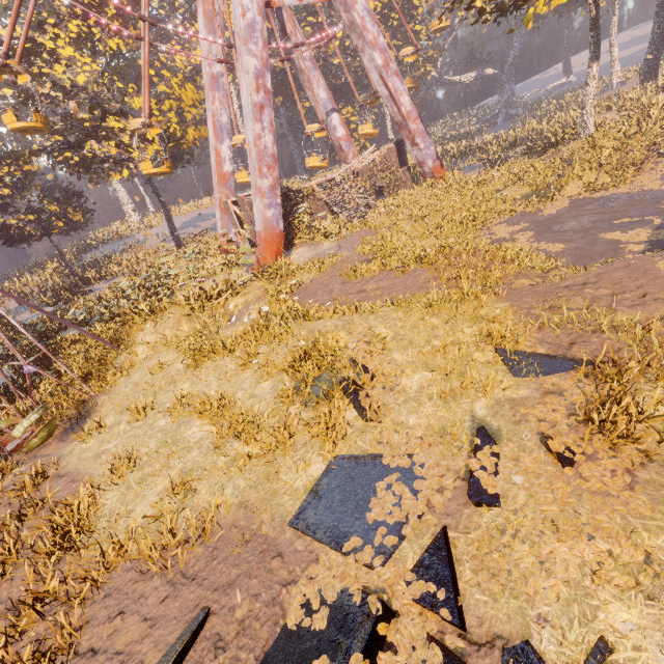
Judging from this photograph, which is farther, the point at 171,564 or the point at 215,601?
the point at 171,564

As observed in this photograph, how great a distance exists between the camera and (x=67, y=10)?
22234mm

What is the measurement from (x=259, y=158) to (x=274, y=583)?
18.6 metres

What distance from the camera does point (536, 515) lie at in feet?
12.6

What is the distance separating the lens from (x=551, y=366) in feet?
19.1

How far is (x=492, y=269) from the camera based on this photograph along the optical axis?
10.3 metres

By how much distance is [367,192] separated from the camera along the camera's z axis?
23.1 meters

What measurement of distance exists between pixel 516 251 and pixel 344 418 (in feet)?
29.4

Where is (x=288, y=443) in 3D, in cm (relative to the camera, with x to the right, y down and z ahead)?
(-80, 208, 618)

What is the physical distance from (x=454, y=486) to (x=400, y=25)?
54.3m

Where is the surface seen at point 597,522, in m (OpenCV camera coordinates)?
(2.87, 2.06, 3.60)

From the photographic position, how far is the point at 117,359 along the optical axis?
13.0 m

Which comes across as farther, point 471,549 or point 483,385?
point 483,385

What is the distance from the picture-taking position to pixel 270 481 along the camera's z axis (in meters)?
5.77

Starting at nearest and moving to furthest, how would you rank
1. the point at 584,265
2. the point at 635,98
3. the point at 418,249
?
the point at 584,265, the point at 418,249, the point at 635,98

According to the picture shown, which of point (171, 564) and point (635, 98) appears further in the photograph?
point (635, 98)

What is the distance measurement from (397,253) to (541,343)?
731 cm

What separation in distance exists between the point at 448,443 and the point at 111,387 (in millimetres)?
11010

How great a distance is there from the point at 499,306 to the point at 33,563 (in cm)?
990

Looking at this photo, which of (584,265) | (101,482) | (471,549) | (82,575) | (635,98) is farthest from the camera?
(635,98)

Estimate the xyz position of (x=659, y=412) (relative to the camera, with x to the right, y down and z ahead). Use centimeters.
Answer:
(424, 104, 430)

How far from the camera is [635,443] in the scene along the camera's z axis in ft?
13.9

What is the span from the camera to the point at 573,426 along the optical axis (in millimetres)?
4734
